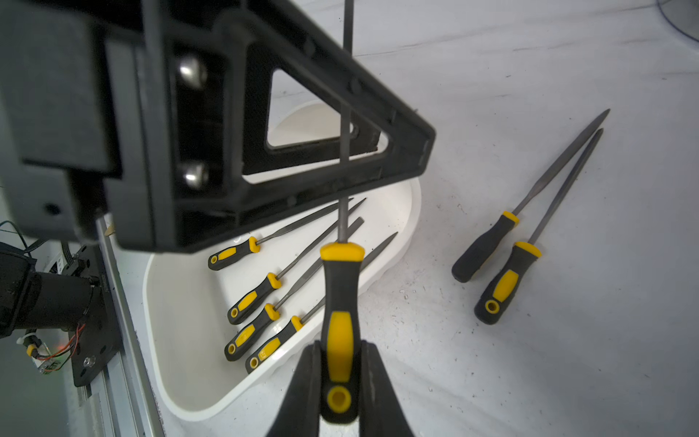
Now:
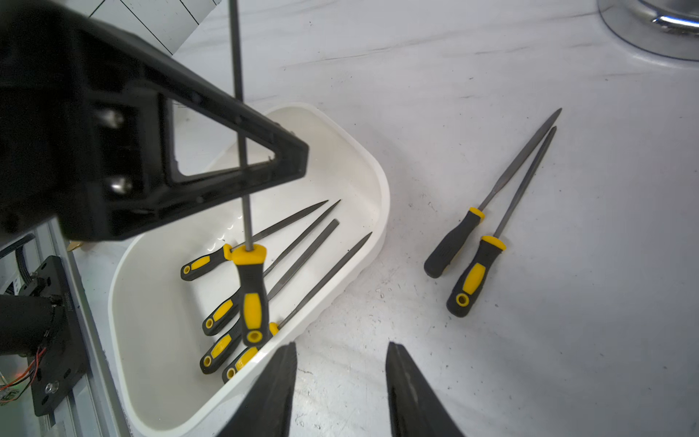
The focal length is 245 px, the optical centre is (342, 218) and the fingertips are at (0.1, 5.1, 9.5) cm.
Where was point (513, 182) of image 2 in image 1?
[552, 187]
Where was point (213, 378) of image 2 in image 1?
[237, 365]
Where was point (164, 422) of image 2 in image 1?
[192, 403]
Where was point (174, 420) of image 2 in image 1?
[202, 402]
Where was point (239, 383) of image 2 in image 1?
[263, 374]
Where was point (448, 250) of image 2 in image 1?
[479, 254]
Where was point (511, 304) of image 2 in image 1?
[544, 313]
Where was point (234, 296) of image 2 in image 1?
[258, 288]
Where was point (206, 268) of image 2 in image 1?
[232, 259]
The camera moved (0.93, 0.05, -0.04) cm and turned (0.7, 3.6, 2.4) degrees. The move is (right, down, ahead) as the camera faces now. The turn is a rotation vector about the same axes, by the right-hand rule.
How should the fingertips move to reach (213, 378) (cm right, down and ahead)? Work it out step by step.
Match in image 1: (237, 365)
Lens distortion: small, but non-square pixels can throw off triangulation
Depth ≈ 22.5 cm
Right of the camera ≈ -11.8 cm
Down from the camera ≈ 13.7 cm
From the fingertips = (right, down, depth) - fingertips = (-11.8, 13.7, 22.5) - (0.1, 5.1, 9.5) = (-11.9, 8.6, 13.0) cm
Between the fingers? no
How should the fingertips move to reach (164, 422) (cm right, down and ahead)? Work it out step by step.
Match in image 1: (192, 403)
Lens distortion: small
Without the rotation = (192, 403) rotated by (-0.7, -3.6, -2.4) degrees = (177, 422)
Disparity in x = 177 - 164 = 13 px
Pixels from centre = 177 - 342 = -165 px
Depth = (focal length · move right - pixels from centre · move ahead) / disparity = (245 · 0.93 - (-165) · (-0.04)) / 13 = (227.85 - 6.6) / 13 = 221.25 / 13 = 17.0 cm
Right of the camera ≈ -12.4 cm
Down from the camera ≈ 13.2 cm
From the fingertips = (right, down, depth) - fingertips = (-12.4, 13.2, 17.0) - (0.1, 5.1, 9.5) = (-12.5, 8.1, 7.5) cm
Between the fingers? no
